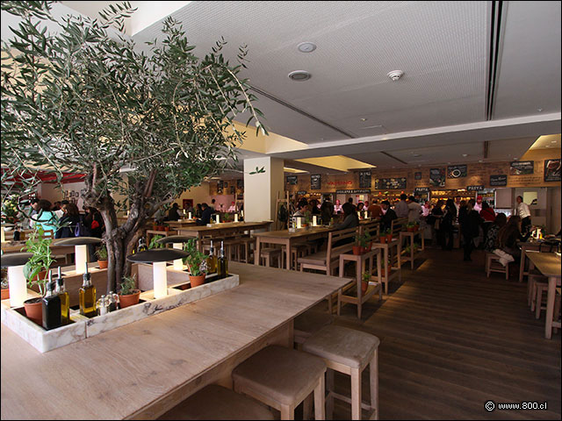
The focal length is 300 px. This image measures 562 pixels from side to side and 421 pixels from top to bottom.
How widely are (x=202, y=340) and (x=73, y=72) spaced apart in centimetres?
134

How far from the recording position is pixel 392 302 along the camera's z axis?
15.1 feet

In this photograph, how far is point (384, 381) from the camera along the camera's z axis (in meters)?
2.54

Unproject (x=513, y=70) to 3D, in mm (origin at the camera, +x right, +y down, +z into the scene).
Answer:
(2383, -1437, 3051)

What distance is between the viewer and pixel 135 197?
182cm

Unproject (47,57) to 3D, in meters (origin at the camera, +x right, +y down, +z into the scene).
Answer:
(-1.02, -0.67, 1.30)

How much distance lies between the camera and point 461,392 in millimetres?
2354

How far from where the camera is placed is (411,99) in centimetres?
404

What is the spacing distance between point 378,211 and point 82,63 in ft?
30.1

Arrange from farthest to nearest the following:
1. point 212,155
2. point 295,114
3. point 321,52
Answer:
point 295,114 > point 321,52 > point 212,155

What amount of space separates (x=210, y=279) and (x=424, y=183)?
11.8 metres

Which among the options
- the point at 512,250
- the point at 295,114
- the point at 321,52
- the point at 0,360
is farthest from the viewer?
the point at 512,250

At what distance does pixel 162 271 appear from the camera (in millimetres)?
1722

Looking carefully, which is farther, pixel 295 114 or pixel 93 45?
pixel 295 114

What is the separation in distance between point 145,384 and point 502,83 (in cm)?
436

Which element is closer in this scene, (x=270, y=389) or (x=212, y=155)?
(x=270, y=389)

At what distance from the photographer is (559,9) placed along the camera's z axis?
76cm

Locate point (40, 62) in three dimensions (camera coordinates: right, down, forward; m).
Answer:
(-1.10, -0.68, 1.36)

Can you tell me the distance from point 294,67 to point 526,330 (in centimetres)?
411

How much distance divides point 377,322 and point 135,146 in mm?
3513

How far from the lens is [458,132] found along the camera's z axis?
5.43 m

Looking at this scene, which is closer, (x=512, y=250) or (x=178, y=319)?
(x=178, y=319)

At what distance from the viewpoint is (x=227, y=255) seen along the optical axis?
6.77m
